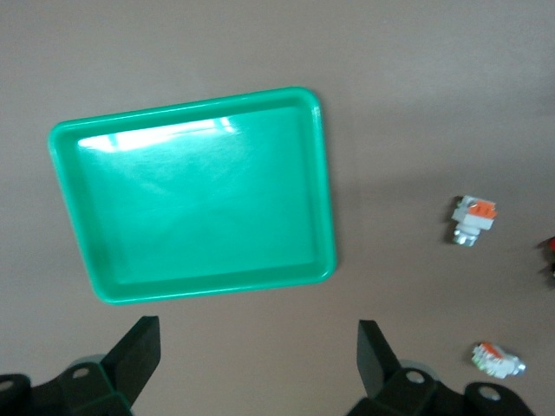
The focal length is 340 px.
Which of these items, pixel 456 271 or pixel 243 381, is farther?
pixel 243 381

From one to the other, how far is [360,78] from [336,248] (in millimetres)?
222

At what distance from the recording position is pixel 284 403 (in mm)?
538

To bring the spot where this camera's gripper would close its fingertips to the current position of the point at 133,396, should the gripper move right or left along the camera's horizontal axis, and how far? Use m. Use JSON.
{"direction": "left", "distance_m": 0.044}

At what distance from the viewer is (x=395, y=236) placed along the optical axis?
46.2cm

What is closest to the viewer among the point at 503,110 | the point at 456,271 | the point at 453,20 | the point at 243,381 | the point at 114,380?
the point at 114,380

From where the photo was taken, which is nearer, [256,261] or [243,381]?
[256,261]

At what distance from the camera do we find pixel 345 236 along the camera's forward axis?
1.517 feet

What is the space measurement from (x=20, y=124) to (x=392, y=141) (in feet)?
1.564

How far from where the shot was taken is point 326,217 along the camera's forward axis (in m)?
0.428

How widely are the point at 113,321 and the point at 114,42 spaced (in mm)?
385

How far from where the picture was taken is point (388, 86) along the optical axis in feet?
1.344

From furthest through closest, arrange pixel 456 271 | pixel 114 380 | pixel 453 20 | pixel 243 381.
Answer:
pixel 243 381
pixel 456 271
pixel 453 20
pixel 114 380

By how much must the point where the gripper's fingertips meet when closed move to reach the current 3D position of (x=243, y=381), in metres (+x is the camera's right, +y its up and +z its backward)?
(-0.048, -0.207, -0.364)

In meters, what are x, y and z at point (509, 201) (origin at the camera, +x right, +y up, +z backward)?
(0.307, 0.014, -0.447)

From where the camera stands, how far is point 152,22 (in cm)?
39.4

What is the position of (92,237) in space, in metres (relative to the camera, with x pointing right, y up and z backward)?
(-0.256, -0.036, -0.456)

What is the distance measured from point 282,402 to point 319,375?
7.9 cm

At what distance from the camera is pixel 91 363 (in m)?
0.110

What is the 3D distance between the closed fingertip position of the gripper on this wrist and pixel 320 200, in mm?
277

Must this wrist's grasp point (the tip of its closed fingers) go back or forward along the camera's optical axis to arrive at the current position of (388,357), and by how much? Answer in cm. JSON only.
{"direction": "back", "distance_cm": 4.7}

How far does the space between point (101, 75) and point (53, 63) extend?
0.060m

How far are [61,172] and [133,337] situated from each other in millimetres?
378

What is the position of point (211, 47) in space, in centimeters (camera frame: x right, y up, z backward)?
(-8.3, 19.7, -40.1)

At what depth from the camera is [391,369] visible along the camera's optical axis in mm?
114

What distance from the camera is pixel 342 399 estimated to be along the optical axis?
535 mm

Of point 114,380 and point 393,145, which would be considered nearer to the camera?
point 114,380
